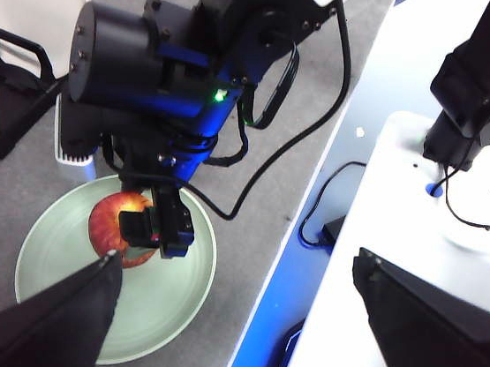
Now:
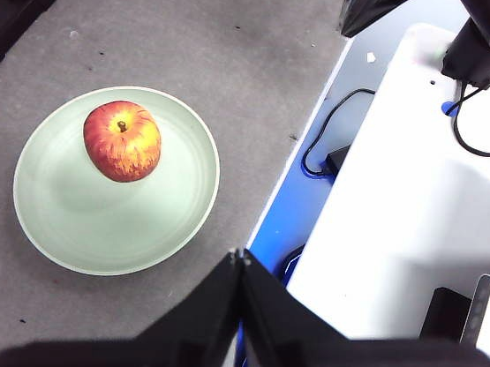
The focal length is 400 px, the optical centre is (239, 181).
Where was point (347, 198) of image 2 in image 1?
[341, 278]
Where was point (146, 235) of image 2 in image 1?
[143, 321]
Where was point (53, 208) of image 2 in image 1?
hidden
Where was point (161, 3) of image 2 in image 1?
hidden
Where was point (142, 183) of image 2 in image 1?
[142, 268]
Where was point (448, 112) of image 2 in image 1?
[432, 192]
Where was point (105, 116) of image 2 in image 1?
[110, 207]
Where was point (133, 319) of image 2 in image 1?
out of view
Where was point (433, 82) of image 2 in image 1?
[415, 165]
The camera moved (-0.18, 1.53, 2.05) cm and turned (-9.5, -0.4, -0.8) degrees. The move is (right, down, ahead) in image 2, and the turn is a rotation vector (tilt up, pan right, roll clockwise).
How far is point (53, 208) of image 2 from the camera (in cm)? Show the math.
In image 1: hidden, so can't triangulate
Depth ~ 40.0 cm
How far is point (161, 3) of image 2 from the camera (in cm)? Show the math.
In image 1: hidden, so can't triangulate
Depth ~ 49.9 cm
